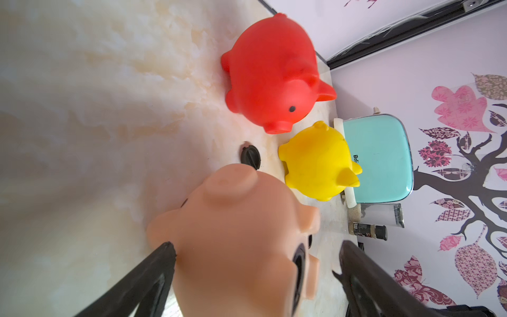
Prompt: With view-space z negative in front of the camera, would the peach-pink piggy bank near (x=242, y=226) or the yellow piggy bank near (x=315, y=153) have a z of greater magnitude? Answer the peach-pink piggy bank near (x=242, y=226) or the yellow piggy bank near (x=315, y=153). Answer in JSON.
Response: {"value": "the yellow piggy bank"}

Prompt: If the photo is trimmed a little at a time from the top, which of the peach-pink piggy bank near (x=242, y=226) or the yellow piggy bank near (x=315, y=153) gets cut off first? Answer in JSON.
Response: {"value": "the yellow piggy bank"}

Prompt: Are both of these false from the camera's view: 'the yellow piggy bank near (x=315, y=153) is right of the gripper' and 'the gripper is left of the yellow piggy bank near (x=315, y=153)'? Answer in JSON.
Response: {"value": "no"}

